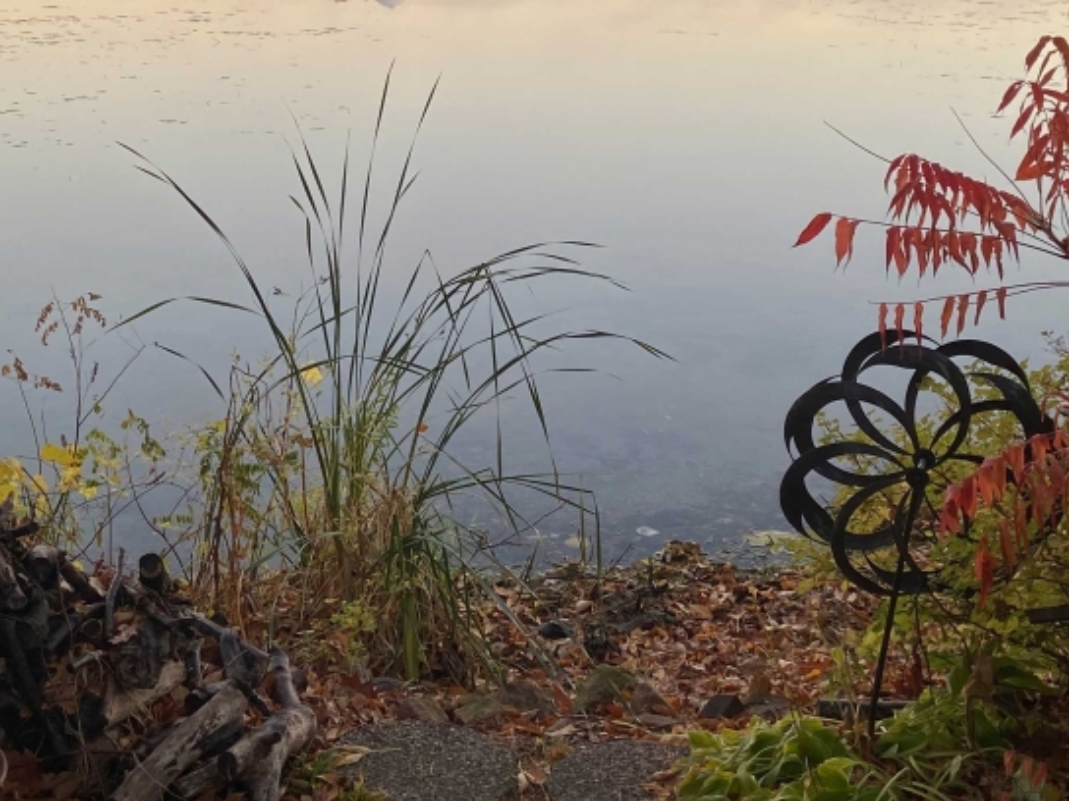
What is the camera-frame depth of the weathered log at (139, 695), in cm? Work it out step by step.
Edges: (103, 713), (185, 667)
Actual size parallel to the image plane: about 25.0 cm
Apparent size = sqrt((185 - 103)^2 + (713 - 667)^2) = 94 px
Focal length: about 1380 px
Depth = focal length * actual size / apparent size = 1380 * 25.0 / 94 = 367.0 cm
